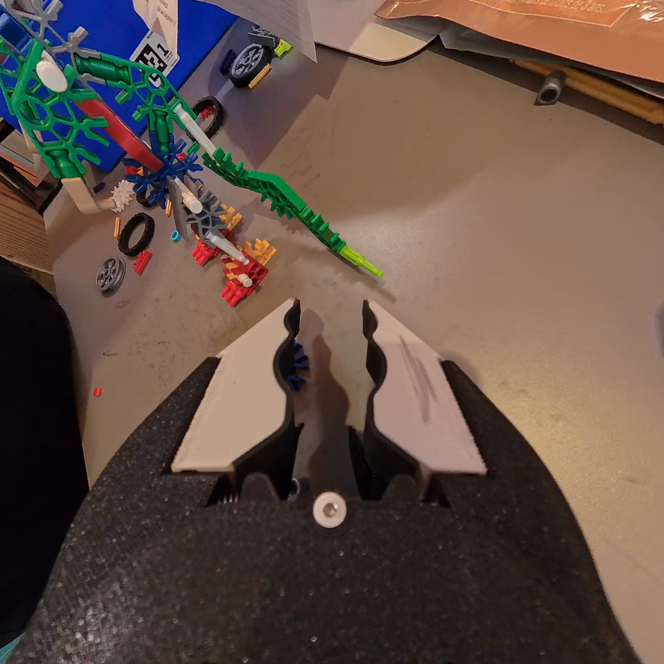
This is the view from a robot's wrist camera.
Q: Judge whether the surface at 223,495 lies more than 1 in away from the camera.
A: yes
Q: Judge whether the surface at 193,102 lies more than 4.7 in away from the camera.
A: yes
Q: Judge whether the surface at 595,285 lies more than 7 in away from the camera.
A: no
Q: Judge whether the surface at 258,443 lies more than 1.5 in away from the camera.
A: yes
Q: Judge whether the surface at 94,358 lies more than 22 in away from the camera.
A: no
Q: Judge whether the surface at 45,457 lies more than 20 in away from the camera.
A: no
